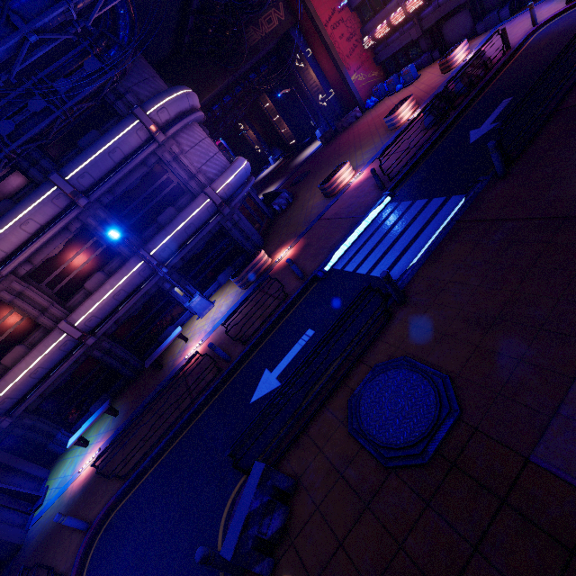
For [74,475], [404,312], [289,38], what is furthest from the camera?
[289,38]

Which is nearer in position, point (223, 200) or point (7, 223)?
point (7, 223)

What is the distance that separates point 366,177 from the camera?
15.2 meters

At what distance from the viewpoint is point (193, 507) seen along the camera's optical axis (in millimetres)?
7379

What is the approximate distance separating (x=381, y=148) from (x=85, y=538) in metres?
21.3

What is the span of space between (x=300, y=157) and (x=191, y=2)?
681 inches

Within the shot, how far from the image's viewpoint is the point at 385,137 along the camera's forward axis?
58.9 feet

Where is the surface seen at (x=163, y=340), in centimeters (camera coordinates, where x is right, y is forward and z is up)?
(-730, 1686, -308)

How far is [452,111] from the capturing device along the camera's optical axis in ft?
46.4

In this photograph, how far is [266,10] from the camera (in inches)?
938

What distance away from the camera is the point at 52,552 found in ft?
31.4

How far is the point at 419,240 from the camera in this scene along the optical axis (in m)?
9.06

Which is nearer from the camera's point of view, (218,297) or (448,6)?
(218,297)

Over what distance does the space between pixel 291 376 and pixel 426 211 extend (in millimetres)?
7566

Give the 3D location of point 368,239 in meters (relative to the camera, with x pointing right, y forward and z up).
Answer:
(3.10, 11.07, 1.85)

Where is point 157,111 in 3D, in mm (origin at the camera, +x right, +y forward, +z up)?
(-6405, 14086, 8650)

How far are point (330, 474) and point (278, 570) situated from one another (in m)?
1.70

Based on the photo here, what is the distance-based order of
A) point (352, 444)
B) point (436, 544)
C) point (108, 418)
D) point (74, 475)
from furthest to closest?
point (108, 418) > point (74, 475) > point (352, 444) > point (436, 544)

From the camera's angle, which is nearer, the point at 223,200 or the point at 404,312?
the point at 404,312

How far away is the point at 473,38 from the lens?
68.6 feet

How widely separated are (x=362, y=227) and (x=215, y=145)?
12555 millimetres

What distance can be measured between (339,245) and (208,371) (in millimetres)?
7336

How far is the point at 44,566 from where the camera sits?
8.10 m
